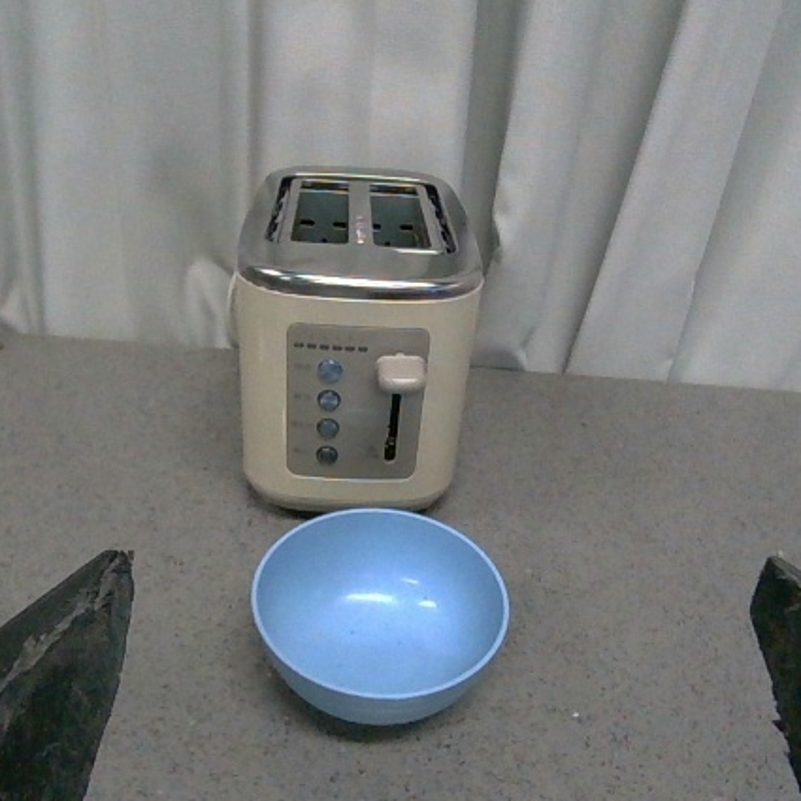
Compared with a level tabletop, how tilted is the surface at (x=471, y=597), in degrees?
Around 68°.
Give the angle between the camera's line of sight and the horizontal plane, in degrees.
Around 30°.
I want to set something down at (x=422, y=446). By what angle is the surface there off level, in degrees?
Around 88°.
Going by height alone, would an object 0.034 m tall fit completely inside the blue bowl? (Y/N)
Y.
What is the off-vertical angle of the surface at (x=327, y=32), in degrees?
Around 3°.
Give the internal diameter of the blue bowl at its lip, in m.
Around 0.130 m.
